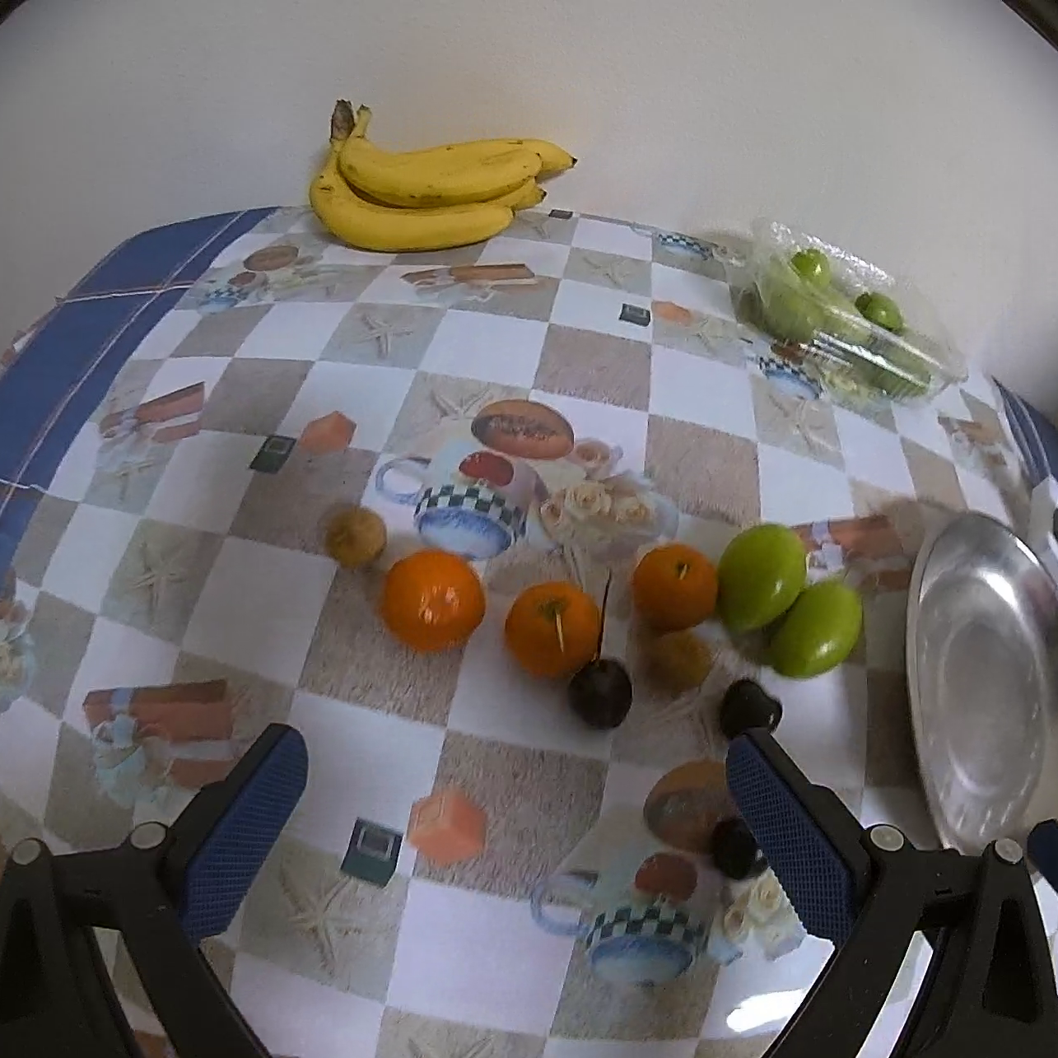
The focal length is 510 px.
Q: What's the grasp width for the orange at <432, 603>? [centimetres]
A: 4.0 cm.
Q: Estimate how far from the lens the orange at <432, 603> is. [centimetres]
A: 18.5 cm.
